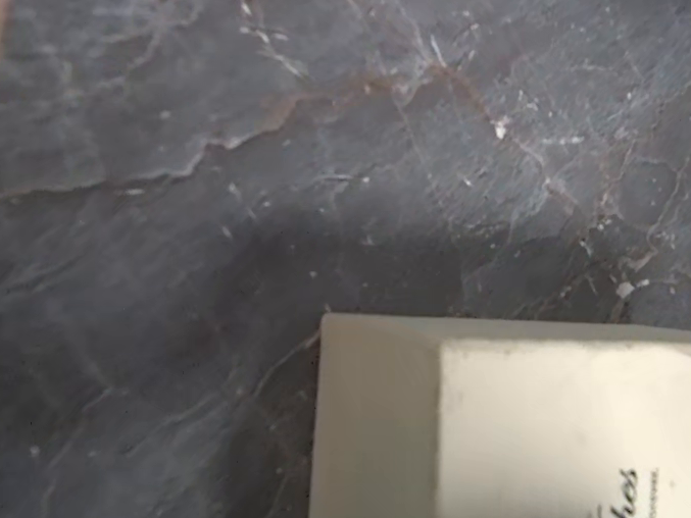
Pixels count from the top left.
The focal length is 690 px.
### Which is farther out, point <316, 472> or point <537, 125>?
point <537, 125>

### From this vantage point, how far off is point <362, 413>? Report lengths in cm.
10.2

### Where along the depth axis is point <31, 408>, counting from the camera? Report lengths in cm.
9.8

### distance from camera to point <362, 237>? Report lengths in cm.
11.9

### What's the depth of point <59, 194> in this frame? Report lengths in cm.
9.9

